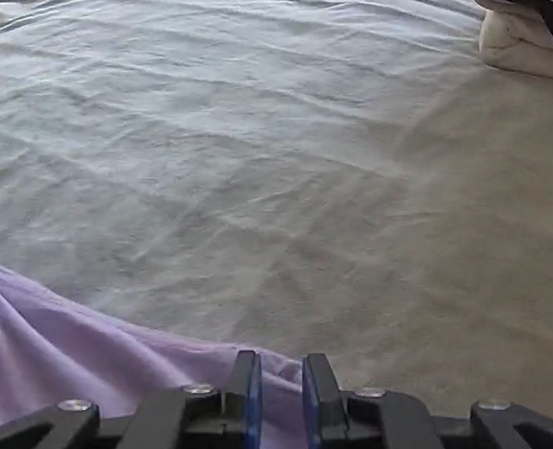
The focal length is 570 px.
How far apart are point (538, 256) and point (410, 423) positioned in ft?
0.565

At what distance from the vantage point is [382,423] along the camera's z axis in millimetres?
84

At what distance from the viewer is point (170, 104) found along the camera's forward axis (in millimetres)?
351

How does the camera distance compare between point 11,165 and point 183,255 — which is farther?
point 11,165

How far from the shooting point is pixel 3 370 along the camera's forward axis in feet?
0.563

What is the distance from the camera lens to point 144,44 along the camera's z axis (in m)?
0.438

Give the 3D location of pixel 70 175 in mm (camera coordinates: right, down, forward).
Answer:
(-113, -27, 299)

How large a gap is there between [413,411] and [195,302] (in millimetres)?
144

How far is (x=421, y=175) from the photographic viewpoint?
278mm

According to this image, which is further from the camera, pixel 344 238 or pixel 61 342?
pixel 344 238

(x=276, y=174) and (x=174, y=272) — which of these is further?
(x=276, y=174)

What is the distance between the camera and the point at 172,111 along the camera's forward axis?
34.4 centimetres

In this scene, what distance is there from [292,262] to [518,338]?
96 mm

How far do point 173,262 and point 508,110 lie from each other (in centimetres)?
22.2

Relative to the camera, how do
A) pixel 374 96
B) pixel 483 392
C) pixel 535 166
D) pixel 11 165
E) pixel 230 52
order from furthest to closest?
pixel 230 52, pixel 374 96, pixel 11 165, pixel 535 166, pixel 483 392

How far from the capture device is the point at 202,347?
175 mm

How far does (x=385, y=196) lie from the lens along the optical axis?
10.49 inches

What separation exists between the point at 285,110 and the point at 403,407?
0.866ft

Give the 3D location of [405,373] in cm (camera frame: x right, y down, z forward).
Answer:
(4.5, 5.2, 19.0)

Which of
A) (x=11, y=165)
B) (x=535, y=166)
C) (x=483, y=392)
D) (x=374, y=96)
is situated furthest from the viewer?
(x=374, y=96)

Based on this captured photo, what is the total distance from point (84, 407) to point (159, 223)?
0.595 ft

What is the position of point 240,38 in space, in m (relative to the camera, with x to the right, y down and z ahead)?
(-0.028, -0.145, 0.430)

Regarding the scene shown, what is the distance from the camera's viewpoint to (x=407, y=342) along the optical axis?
200 millimetres
